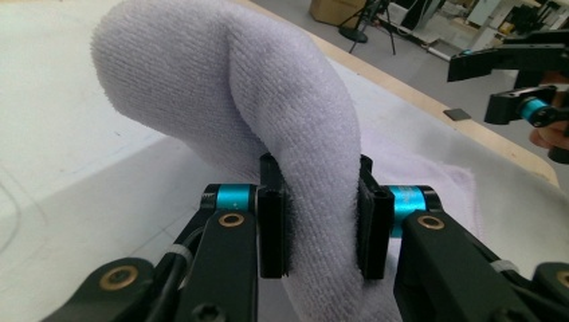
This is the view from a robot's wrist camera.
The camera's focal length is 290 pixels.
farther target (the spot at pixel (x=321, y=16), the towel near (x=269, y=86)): The spot at pixel (x=321, y=16).
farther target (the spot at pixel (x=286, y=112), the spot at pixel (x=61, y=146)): The spot at pixel (x=61, y=146).
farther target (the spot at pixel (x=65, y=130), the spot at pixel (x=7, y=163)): The spot at pixel (x=65, y=130).
